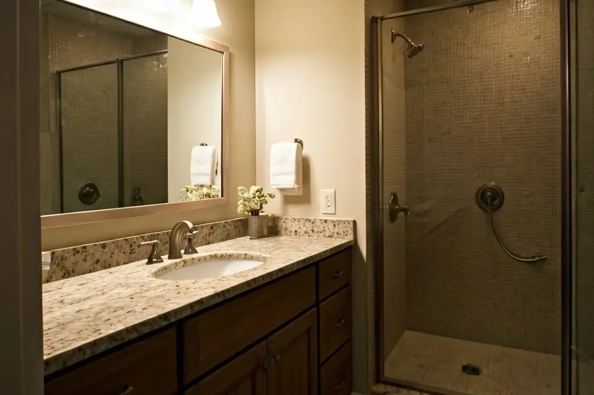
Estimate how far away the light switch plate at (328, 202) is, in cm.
199.7
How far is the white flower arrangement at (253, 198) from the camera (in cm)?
199.1
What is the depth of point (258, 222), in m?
1.98
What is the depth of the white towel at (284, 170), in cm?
198.5
